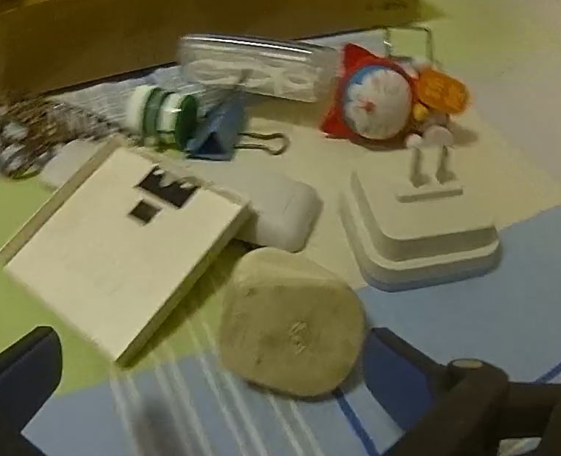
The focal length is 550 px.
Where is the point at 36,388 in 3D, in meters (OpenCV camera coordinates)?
(-0.058, 0.040, 0.120)

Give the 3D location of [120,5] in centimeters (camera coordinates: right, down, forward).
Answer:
(-9.9, -14.1, 31.8)

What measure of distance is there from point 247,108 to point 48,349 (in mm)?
225

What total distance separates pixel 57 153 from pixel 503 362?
0.846ft

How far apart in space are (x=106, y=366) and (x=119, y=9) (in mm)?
228

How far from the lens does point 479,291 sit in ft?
0.764

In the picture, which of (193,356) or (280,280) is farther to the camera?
(193,356)

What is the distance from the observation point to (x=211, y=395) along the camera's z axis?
0.198 metres

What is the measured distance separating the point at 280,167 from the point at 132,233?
90mm

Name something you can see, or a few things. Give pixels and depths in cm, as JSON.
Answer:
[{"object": "blue binder clip", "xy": [225, 126], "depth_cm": 29.2}, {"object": "open cardboard tray", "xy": [193, 4], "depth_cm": 33.7}, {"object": "beige rounded block", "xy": [289, 322], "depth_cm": 18.4}, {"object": "white plug adapter", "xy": [421, 226], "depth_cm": 22.2}, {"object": "white oblong case", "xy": [281, 212], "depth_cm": 24.7}, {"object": "flat white square plate", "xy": [125, 256], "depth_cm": 23.3}]

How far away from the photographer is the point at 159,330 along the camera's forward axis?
8.54 inches

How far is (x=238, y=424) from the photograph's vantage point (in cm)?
19.1

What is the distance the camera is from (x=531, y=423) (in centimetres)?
9.0

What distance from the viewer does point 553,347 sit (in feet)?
0.692

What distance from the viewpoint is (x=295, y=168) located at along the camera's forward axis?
0.290m

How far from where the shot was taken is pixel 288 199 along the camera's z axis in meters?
0.252

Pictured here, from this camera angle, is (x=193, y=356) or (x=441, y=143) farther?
(x=441, y=143)

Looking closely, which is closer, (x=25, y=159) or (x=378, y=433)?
(x=378, y=433)
